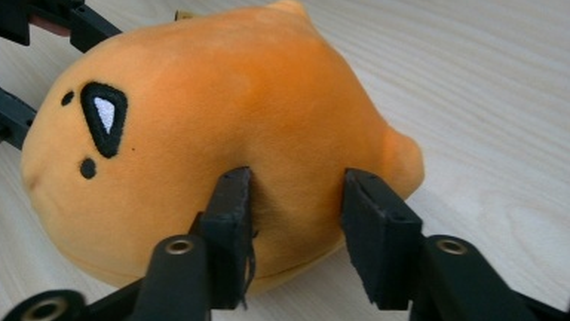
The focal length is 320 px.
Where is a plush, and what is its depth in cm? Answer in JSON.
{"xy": [204, 95], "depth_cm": 8.6}
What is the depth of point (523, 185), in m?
0.170
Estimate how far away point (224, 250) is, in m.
0.070
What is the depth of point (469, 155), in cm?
18.1
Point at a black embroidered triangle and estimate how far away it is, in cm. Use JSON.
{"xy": [103, 100], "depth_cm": 9.0}
